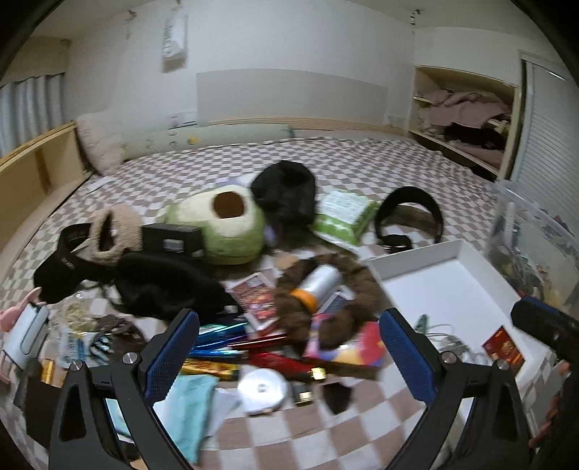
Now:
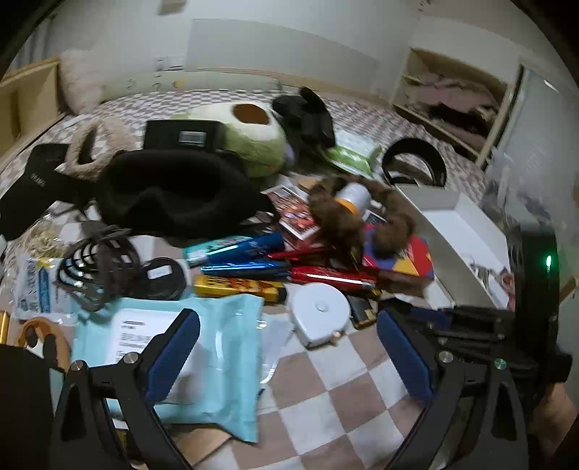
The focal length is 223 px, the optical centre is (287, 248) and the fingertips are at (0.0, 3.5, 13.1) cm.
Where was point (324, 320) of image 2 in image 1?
[260, 398]
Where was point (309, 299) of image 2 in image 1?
[253, 381]
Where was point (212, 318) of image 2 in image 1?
[179, 388]
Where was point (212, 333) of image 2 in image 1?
[178, 398]
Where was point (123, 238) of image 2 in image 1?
[130, 327]
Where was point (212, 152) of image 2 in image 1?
[187, 260]
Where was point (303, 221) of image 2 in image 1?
[265, 312]
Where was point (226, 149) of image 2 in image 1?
[205, 247]
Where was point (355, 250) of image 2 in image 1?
[304, 341]
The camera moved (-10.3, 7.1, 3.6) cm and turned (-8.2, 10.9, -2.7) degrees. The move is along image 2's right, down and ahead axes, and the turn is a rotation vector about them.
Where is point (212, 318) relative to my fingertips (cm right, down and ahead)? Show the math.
Same point in image 1: (179, 388)
Lens distortion: too large to triangulate
Depth ≈ 13.8 cm
Right of the camera ≈ -5.0 cm
Down from the camera ≈ 4.7 cm
Offset = (right, down, depth) - fingertips = (-5.0, 4.7, 13.8) - (0.0, 3.5, 13.1) = (-5.0, 1.2, 0.7) cm
Between the fingers? maybe
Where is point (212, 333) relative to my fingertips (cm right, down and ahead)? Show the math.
Same point in image 1: (178, 398)
Lens distortion: too large to triangulate
Depth ≈ 13.0 cm
Right of the camera ≈ -4.8 cm
Down from the camera ≈ 5.5 cm
Offset = (right, down, depth) - fingertips = (-4.8, 5.5, 13.0) - (0.0, 3.5, 13.1) = (-4.8, 2.0, -0.1) cm
Between the fingers? no
